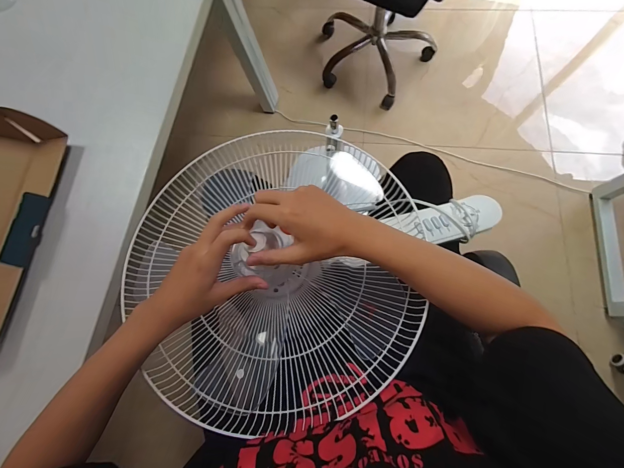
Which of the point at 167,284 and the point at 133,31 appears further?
the point at 133,31

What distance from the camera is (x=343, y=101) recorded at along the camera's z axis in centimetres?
143.6

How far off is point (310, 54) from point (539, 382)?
1.695 metres

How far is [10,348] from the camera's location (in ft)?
1.363

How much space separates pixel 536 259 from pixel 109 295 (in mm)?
1414

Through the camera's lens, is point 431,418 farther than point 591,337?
No

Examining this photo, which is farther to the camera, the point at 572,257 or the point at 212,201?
the point at 572,257

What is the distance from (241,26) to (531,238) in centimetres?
138.4

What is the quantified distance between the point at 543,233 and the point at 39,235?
1564 millimetres

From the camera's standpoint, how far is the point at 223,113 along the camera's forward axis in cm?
146.6

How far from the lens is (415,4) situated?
0.927 metres

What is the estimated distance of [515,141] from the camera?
4.445 ft

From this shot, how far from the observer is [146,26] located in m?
1.152

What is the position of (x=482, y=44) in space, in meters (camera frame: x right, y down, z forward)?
(0.874, -0.968, 1.491)

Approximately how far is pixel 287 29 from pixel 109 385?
1820 mm

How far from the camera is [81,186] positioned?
0.489 meters

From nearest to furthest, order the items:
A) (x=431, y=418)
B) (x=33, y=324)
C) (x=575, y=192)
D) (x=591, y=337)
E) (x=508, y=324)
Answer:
(x=431, y=418) → (x=508, y=324) → (x=33, y=324) → (x=591, y=337) → (x=575, y=192)

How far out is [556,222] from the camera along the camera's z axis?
121.1 cm

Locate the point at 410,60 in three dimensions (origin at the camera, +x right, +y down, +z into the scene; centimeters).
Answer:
(49.4, -87.1, 146.6)

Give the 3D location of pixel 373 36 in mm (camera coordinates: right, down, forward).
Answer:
(287, -921, 1361)

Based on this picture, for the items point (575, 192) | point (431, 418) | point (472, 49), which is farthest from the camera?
point (472, 49)

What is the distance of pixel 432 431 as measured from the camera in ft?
0.825

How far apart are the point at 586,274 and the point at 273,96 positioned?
152.1 cm
